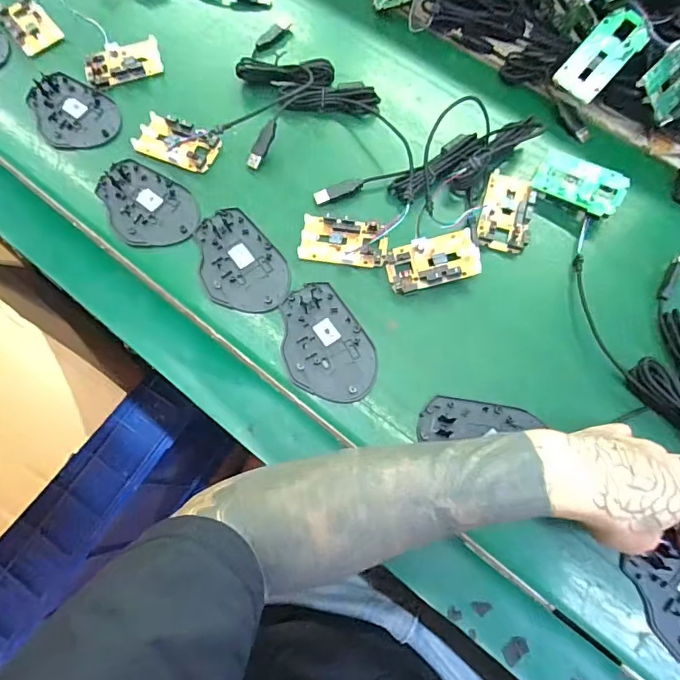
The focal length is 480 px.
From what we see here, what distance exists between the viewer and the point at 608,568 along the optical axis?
0.35 meters

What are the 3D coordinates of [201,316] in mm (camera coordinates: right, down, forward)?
(-122, -21, 422)

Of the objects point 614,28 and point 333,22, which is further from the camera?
point 333,22

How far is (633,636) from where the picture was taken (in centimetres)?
34.0

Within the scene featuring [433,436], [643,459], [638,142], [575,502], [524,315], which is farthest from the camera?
[638,142]

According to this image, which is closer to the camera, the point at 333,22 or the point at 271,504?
the point at 271,504

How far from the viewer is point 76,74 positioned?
0.52 meters

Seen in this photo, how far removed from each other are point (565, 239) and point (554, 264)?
0.03 m

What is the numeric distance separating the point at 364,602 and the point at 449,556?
133 mm

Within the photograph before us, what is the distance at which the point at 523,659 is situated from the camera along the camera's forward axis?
33.1 centimetres

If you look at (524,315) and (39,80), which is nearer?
(524,315)

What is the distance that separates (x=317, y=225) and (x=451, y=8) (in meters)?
0.29

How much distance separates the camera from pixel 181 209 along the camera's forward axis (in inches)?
18.07

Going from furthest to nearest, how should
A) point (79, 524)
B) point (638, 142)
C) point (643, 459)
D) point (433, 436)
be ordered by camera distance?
point (79, 524)
point (638, 142)
point (433, 436)
point (643, 459)

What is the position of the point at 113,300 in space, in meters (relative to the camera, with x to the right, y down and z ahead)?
(-0.199, -0.035, 0.421)

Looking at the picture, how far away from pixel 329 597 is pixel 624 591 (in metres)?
0.25

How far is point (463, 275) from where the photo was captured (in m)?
0.42

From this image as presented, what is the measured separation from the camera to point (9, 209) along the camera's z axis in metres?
0.46

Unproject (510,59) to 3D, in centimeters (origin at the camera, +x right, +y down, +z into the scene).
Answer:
(17.8, -29.2, 50.0)

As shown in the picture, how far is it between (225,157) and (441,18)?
28.2cm

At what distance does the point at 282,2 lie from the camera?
55.5 cm

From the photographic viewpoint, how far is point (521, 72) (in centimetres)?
49.7

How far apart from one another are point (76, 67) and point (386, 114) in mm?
341
